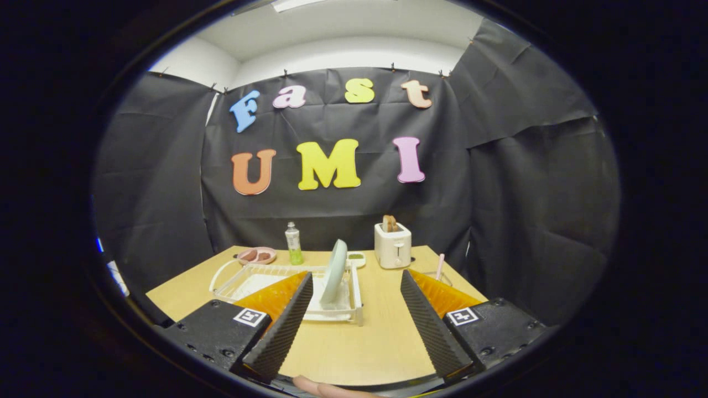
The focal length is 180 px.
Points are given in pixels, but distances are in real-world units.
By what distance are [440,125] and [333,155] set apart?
2.464 ft

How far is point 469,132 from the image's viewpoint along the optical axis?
0.919 metres

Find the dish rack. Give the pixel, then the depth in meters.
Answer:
(357, 300), 0.343 meters

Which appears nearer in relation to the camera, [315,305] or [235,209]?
[315,305]

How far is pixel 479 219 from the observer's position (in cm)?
92.2

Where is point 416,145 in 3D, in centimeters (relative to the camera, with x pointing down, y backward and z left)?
(-40.6, -101.3, -35.3)

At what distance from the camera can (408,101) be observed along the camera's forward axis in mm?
996

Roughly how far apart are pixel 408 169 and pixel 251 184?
96.0 cm

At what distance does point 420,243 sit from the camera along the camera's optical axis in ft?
3.482

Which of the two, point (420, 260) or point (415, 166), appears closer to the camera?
point (420, 260)

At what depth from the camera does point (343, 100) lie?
3.193ft

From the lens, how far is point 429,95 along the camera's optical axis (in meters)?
0.995

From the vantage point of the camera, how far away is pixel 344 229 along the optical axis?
39.93 inches

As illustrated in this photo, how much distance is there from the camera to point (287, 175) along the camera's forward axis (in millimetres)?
971

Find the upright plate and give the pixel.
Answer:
[334,271]

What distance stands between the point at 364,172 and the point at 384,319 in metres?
0.851

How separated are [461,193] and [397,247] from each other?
68.0 cm

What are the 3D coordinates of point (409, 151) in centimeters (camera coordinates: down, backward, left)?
(-35.6, -101.4, -30.2)

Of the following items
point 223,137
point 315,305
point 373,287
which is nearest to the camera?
point 315,305
